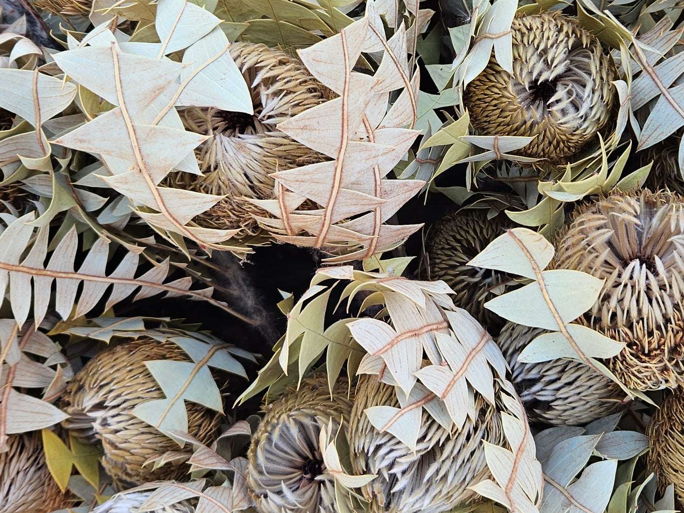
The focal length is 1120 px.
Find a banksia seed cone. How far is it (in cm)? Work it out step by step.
Pixel: (651, 281)
Endpoints: (628, 194), (677, 385)
Size in the image = sqrt((677 - 628)^2 + (385 - 194)^2) = 197 px
Actual size: about 8.5 cm
Distance from the camera = focal length * actual size / size in the image = 1120 * 8.5 / 197 = 48.3 cm
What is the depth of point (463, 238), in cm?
59.1
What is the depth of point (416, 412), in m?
0.48
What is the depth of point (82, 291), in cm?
56.4
